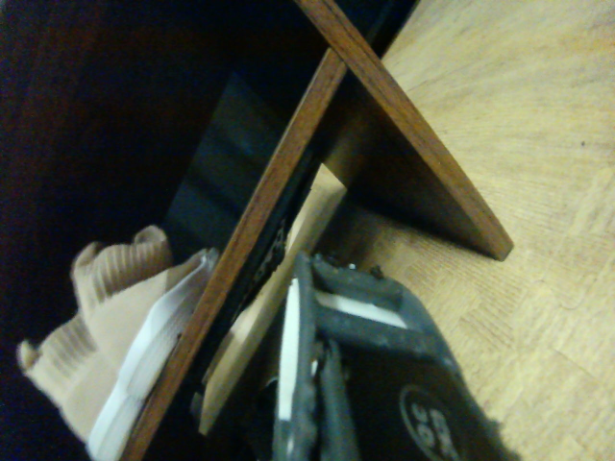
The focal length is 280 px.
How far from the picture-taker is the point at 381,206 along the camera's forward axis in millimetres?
279

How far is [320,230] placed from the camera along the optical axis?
15.07 inches

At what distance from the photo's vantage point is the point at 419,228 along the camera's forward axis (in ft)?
0.701

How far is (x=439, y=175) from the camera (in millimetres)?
126
